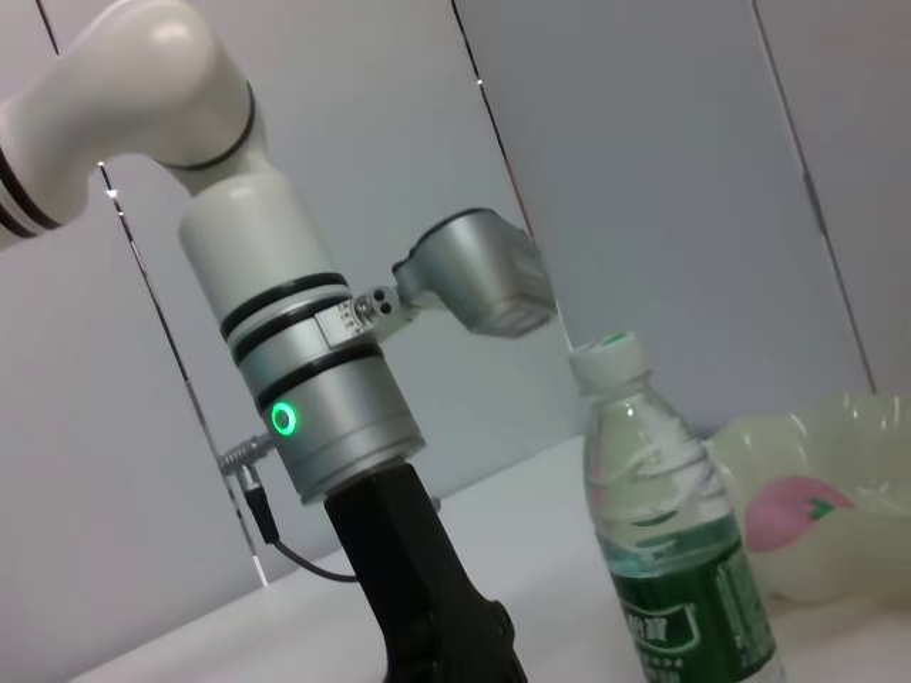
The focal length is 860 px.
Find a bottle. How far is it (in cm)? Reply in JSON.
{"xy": [665, 525], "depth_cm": 36.0}
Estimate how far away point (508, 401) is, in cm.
96.8
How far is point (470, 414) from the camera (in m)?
0.951
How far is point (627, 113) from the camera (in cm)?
75.4
